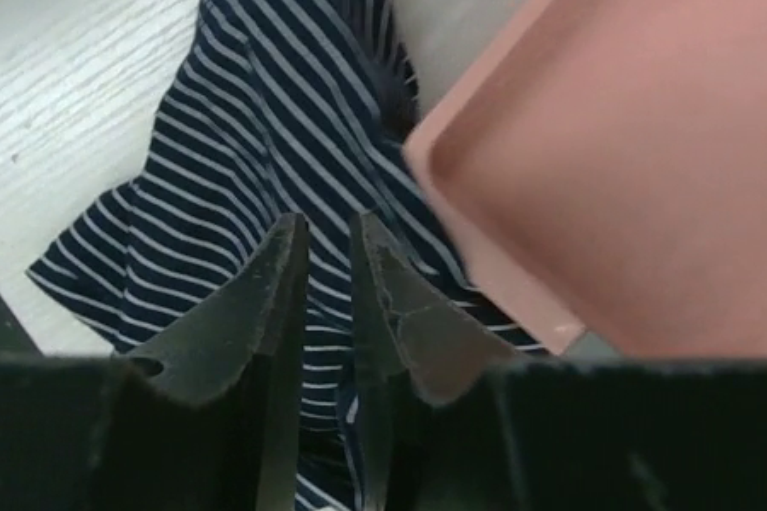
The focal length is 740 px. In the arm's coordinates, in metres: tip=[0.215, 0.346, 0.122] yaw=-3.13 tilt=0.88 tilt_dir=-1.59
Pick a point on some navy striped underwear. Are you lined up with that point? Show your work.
Navy striped underwear: at (290, 101)
Spot straight below the gripper: (319, 200)
Error right in the picture ≈ -0.009 m
Error up in the picture ≈ 0.029 m
Picture right, in the arm's axes = (cos(yaw), sin(yaw)) = (cos(-3.13), sin(-3.13)) = (-1.000, -0.012)
Picture up, in the arm's axes = (-sin(yaw), cos(yaw)) = (0.012, -1.000)
Move = error right × picture right + error up × picture up = -0.009 × (-1.000, -0.012) + 0.029 × (0.012, -1.000) = (0.009, -0.029) m
New position = tip + move = (0.215, 0.346) + (0.009, -0.029) = (0.224, 0.317) m
Distance to move = √(0.009² + (-0.029)²) = 0.030 m
Lined up (within 0.02 m)? 0.030 ≥ 0.02, so no
